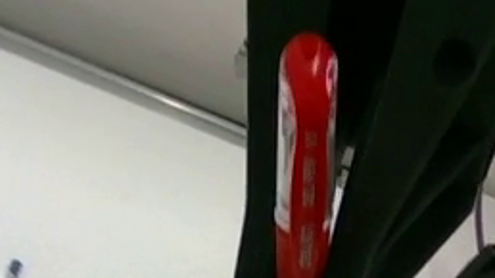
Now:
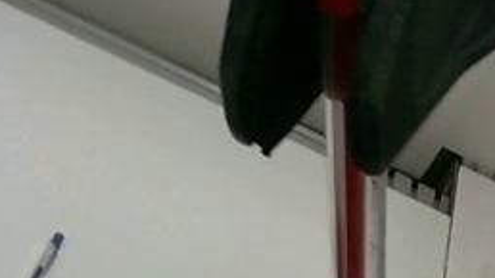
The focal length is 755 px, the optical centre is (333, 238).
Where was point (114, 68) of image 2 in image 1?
[57, 84]
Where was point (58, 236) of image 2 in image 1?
[15, 264]
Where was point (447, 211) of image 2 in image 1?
hidden
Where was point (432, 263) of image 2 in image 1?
hidden
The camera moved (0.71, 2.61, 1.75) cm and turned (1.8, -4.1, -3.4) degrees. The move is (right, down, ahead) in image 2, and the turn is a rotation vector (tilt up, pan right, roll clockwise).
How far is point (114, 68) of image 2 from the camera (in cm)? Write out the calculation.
Same point in image 1: (57, 84)
Lens distortion: small
With the camera's turn undone = (57, 84) rotated by (-1.8, 4.1, 3.4) degrees = (127, 98)
Disparity in y = 98 - 68 = 30 px
Pixels from centre = 98 - 238 = -140 px
Depth = (focal length * move down - pixels from centre * move ahead) / disparity = (755 * 2.61 - (-140) * 1.75) / 30 = (1970.55 - (-245)) / 30 = 2215.55 / 30 = 73.9 cm
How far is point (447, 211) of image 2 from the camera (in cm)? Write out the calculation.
Same point in image 1: hidden, so can't triangulate
Estimated depth ≈ 82.5 cm
